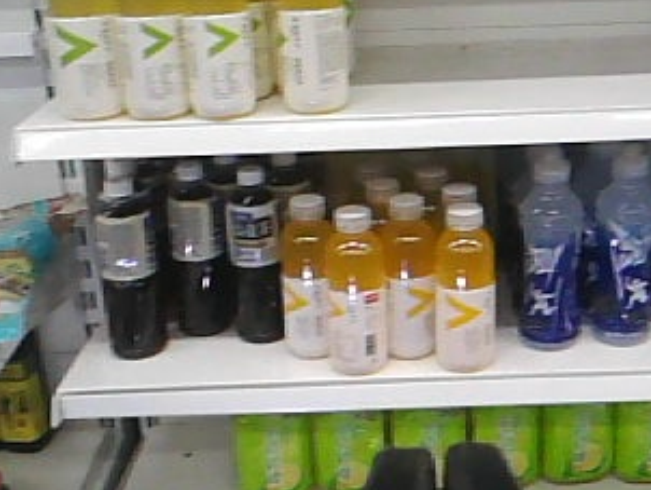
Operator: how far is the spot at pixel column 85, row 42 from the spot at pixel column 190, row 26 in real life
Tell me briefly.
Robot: About 0.105 m apart.
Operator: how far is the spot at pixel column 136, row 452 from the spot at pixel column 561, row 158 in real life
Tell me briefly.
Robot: About 0.776 m apart.
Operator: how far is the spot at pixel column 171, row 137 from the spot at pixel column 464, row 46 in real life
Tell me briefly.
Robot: About 0.444 m apart.
